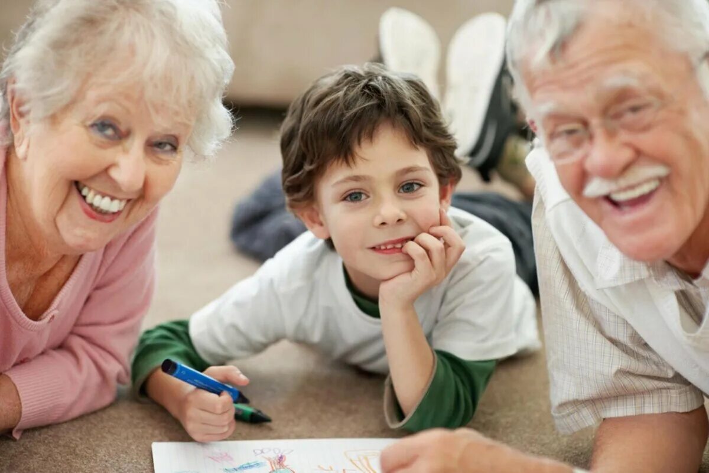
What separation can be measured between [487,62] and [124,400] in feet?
4.02

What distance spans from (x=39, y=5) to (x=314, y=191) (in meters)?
0.46

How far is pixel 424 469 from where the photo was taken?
3.11ft

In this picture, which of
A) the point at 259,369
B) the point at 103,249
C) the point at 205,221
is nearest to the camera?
the point at 103,249

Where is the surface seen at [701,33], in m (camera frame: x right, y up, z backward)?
(0.36, 0.21, -0.94)

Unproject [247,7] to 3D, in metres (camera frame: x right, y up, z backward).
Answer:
(-0.33, 0.71, -2.79)

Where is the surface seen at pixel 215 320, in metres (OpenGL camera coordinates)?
(-0.23, -0.14, -1.47)

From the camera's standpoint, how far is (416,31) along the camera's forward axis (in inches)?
87.6

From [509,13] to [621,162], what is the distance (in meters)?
1.97

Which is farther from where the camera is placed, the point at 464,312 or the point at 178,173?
the point at 464,312

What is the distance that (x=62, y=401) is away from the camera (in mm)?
1276

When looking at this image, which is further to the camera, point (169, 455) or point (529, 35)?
point (169, 455)

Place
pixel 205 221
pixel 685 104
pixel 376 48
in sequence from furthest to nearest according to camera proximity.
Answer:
pixel 376 48 > pixel 205 221 > pixel 685 104

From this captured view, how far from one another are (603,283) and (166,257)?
3.81 ft

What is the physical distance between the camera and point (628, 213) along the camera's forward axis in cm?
96

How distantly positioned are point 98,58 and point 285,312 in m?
0.55

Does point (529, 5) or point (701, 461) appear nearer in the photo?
point (529, 5)

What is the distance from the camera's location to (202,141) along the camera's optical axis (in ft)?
3.87

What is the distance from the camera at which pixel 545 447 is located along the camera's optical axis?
4.34 feet

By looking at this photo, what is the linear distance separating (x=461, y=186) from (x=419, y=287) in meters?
1.06

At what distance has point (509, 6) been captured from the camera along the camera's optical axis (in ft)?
9.20

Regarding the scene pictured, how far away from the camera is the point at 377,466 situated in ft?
3.96

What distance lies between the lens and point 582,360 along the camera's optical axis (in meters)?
1.16
